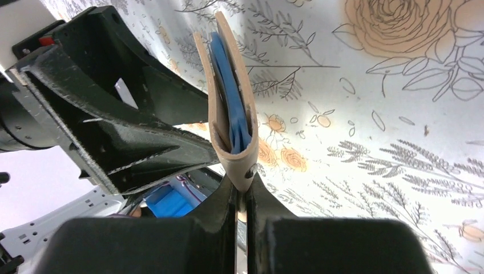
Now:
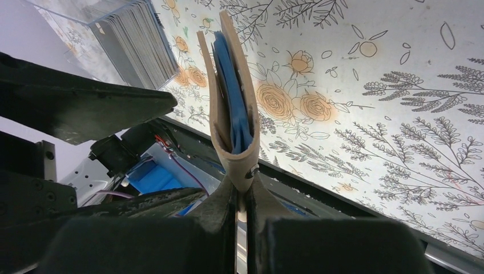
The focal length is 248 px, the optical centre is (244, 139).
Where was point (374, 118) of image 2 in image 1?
[340, 175]
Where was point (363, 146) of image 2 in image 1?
[337, 198]
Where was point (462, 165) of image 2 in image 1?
[418, 225]
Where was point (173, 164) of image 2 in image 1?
[186, 191]
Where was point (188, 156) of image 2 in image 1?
[197, 186]
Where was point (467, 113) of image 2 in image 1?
[409, 182]
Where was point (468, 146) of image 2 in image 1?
[418, 210]
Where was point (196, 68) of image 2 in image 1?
hidden
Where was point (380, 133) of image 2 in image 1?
[348, 188]
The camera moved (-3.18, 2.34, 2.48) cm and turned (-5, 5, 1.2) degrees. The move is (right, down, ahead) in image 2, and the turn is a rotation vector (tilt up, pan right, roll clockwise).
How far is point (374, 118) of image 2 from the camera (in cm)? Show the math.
Match in image 1: (340, 175)
Lens distortion: small
Corrected for the turn = (340, 175) rotated by (5, -5, -1.2) degrees = (316, 151)
Shift in x = 316 - 374 = -58 px
Pixels from centre = 316 - 244 = 72 px
Depth = (focal length · move right - pixels from centre · move ahead) / shift = (248 · (-3.18) - 72 · 2.48) / (-58) = (-788.64 - 178.56) / (-58) = -967.2 / (-58) = 16.7 cm
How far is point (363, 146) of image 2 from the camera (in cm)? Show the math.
Match in image 1: (337, 198)
Lens distortion: small
Corrected for the turn = (337, 198) rotated by (5, -5, -1.2) degrees = (313, 173)
Shift in x = 313 - 363 = -50 px
Pixels from centre = 313 - 244 = 69 px
Depth = (focal length · move right - pixels from centre · move ahead) / shift = (248 · (-3.18) - 69 · 2.48) / (-50) = (-788.64 - 171.12) / (-50) = -959.76 / (-50) = 19.2 cm
